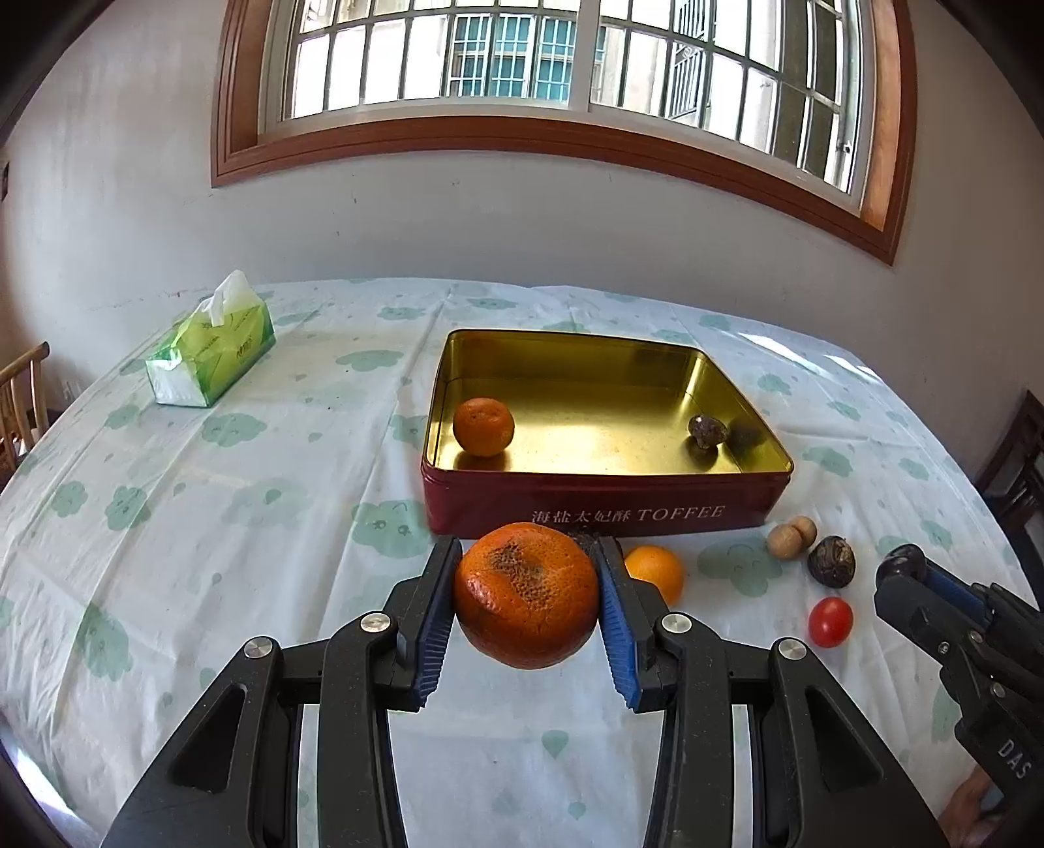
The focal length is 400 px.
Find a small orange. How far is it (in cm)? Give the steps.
Location: (483, 426)
Opposite edges: (452, 428), (515, 428)
Apparent size = 515 − 452 = 63 px
Physical size ≈ 4.1 cm
Distance = focal length × physical size ÷ apparent size = 400 × 4.1 ÷ 63 = 26.0 cm
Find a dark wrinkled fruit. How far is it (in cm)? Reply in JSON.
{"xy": [708, 431], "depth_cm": 29.5}
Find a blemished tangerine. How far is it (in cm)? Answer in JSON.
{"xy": [526, 597], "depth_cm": 9.2}
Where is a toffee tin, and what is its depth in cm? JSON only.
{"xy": [601, 509], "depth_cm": 21.4}
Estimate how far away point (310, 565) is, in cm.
19.3
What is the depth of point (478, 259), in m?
0.676
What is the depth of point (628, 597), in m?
0.087
